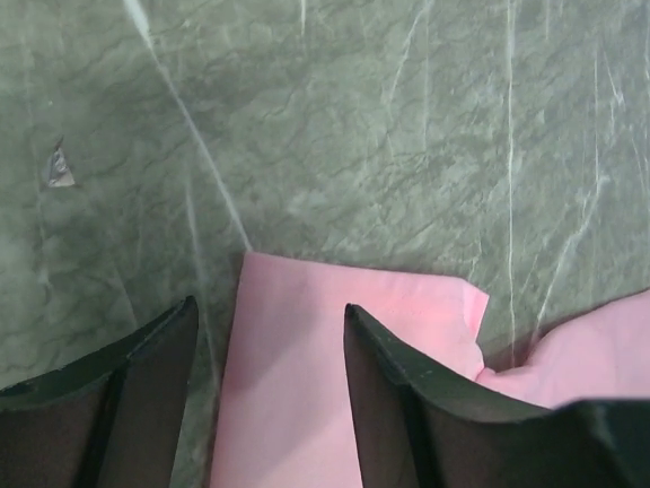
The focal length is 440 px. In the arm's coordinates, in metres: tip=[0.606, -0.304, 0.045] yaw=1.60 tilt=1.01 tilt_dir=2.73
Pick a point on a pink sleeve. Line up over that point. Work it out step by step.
Pink sleeve: pixel (312, 359)
Where the gripper would land: (239, 305)
Error right in the picture: about 0.035 m
Error up in the picture: about -0.025 m
Picture right, in the arm's axes = (cos(yaw), sin(yaw)) = (cos(1.60), sin(1.60)) = (-0.029, 1.000)
Picture up, in the arm's axes = (-sin(yaw), cos(yaw)) = (-1.000, -0.029)
Move = error right * picture right + error up * picture up = 0.035 * (-0.029, 1.000) + (-0.025) * (-1.000, -0.029) = (0.024, 0.036) m
Target = tip + move = (0.606, -0.304) + (0.024, 0.036) = (0.630, -0.268) m
Distance to move = sqrt(0.024^2 + 0.036^2) = 0.043 m
Lined up before moving (within 0.02 m)? 0.043 >= 0.02, so no
